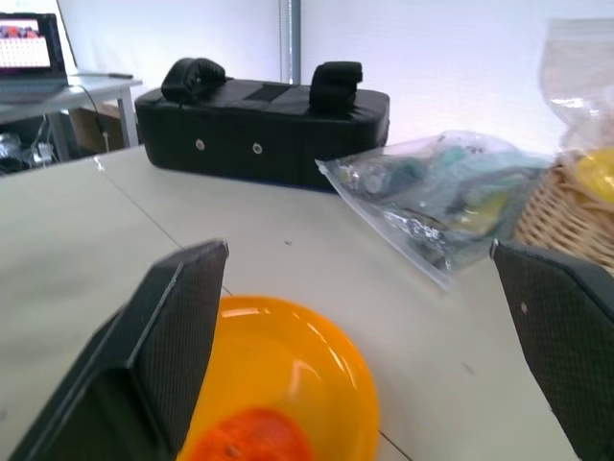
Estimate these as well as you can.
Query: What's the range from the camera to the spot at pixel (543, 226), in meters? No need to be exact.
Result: 0.34 m.
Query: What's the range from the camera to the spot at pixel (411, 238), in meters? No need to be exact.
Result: 0.41 m.
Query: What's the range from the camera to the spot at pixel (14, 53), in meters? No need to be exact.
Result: 1.15 m.
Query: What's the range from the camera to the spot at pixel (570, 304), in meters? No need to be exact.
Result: 0.07 m.
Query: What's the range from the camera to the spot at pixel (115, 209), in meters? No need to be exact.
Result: 0.50 m.
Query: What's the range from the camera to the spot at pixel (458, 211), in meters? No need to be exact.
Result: 0.43 m.
